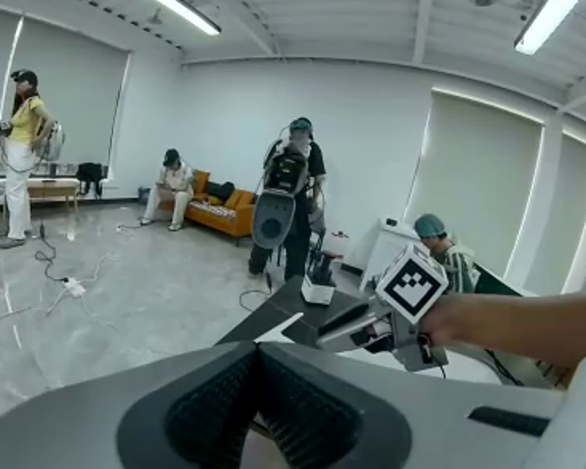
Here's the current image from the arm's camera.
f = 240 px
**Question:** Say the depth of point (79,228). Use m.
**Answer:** 2.25 meters

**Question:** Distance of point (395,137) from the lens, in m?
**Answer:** 2.95 meters

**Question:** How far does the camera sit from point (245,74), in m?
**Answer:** 3.46 meters

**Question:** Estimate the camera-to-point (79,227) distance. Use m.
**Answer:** 2.29 meters

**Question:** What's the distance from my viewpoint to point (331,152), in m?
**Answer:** 3.24 meters

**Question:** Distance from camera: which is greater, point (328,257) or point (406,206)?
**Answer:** point (406,206)

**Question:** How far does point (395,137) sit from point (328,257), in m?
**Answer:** 2.94 meters

